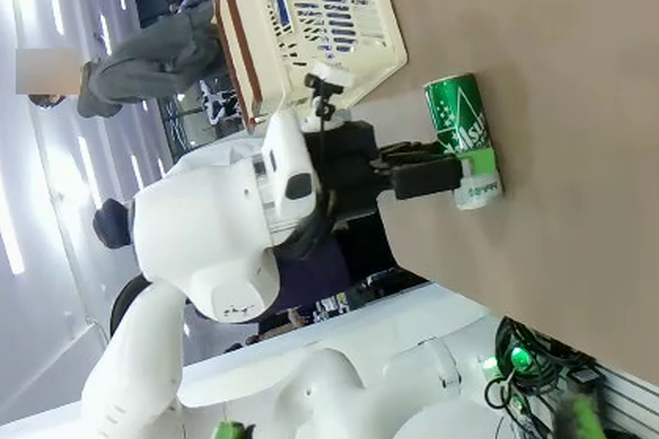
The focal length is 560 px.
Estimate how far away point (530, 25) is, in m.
0.42
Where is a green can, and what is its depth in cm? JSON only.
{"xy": [460, 121], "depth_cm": 53.1}
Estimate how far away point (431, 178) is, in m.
0.49
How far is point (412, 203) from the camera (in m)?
0.90
